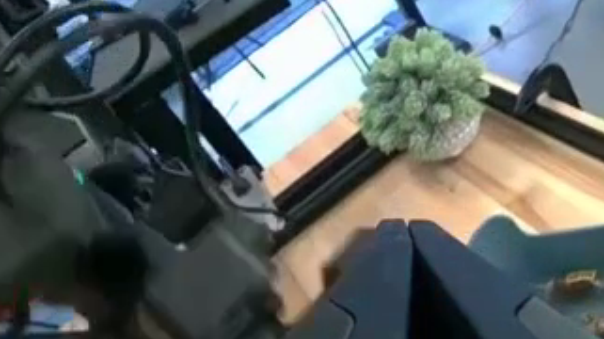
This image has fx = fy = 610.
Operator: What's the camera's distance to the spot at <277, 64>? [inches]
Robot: Along the camera's viewing axis, the spot at <277, 64> is 133.9 inches out.
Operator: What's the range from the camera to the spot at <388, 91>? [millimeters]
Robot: From the viewpoint of this photo, the spot at <388, 91> is 644 millimeters away.
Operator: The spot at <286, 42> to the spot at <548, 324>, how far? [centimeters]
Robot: The real-world distance between the spot at <286, 42> and the spot at <548, 324> is approximately 357.7 centimeters.
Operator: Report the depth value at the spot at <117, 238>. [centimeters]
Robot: The camera sees the spot at <117, 238> at a depth of 28.0 centimeters.
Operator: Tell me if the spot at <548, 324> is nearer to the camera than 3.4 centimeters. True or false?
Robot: false
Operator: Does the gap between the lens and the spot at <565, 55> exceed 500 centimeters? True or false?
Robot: false
